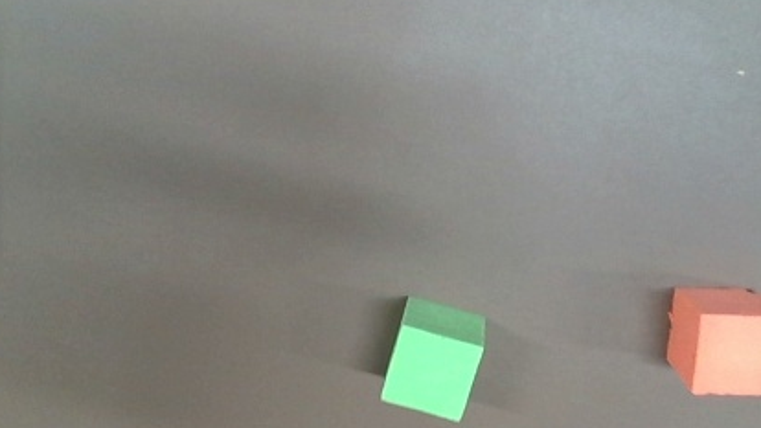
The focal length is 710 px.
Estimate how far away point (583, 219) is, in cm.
51.9
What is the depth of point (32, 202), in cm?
53.6
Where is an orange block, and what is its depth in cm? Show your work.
Position in the image: (732, 333)
Opposite edges: (728, 393), (732, 288)
Size in pixels = √((732 − 728)² + (393 − 288)²) = 105 px
Physical size ≈ 7.7 cm
Distance from the camera = focal length × physical size ÷ size in pixels = 710 × 7.7 ÷ 105 = 52.1 cm
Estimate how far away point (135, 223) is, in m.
0.537
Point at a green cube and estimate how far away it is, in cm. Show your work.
Position in the image: (438, 351)
Opposite edges: (421, 410), (450, 308)
Size in pixels = √((450 − 421)² + (410 − 308)²) = 106 px
Physical size ≈ 7.8 cm
Distance from the camera = focal length × physical size ÷ size in pixels = 710 × 7.8 ÷ 106 = 52.2 cm
